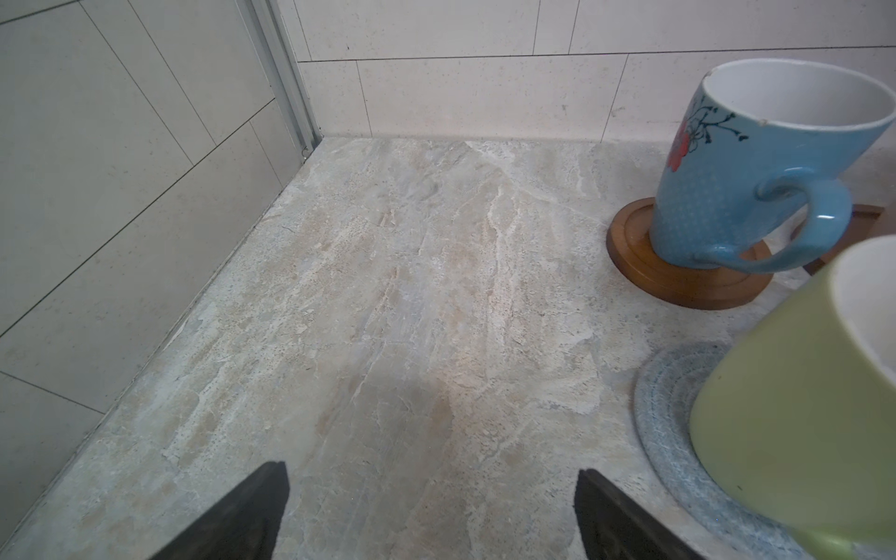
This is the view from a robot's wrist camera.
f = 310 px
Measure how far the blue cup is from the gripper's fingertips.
0.218 m from the fingertips.

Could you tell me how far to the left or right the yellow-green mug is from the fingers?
It's 0.138 m to the right.

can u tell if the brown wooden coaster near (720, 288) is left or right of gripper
Right, that's it.

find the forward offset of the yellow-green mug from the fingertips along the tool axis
0.026 m ahead.

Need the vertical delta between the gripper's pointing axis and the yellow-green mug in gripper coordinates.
You need 0.001 m up.

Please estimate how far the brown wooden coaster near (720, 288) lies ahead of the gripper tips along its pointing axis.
Looks like 0.138 m.

